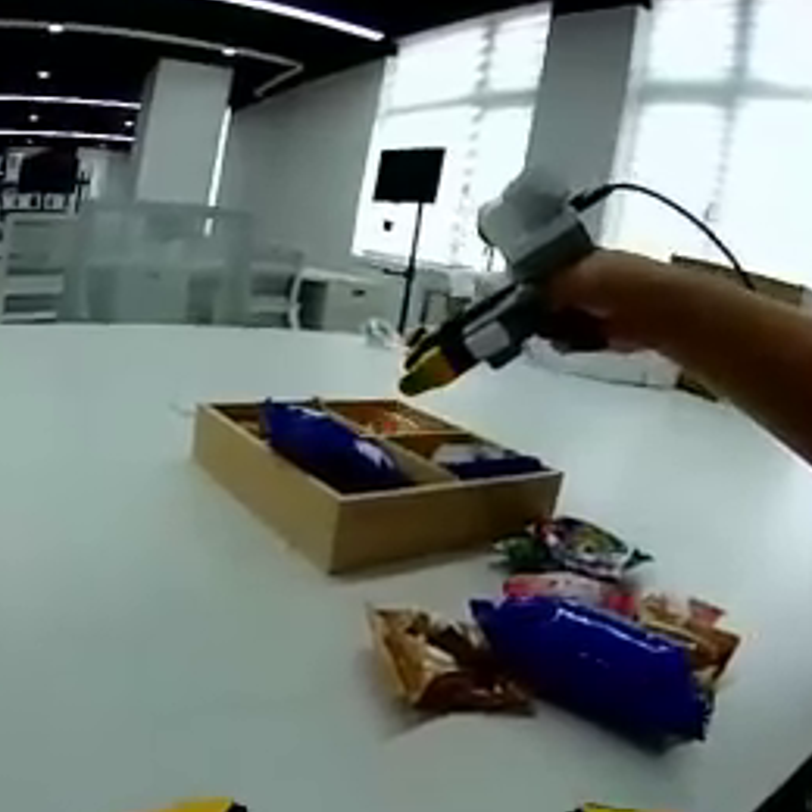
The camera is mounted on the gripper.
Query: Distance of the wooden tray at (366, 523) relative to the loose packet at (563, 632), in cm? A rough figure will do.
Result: 14
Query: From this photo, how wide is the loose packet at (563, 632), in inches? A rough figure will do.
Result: 2
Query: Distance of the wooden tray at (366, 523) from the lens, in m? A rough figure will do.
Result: 0.37
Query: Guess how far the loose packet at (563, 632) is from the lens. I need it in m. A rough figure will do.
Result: 0.28
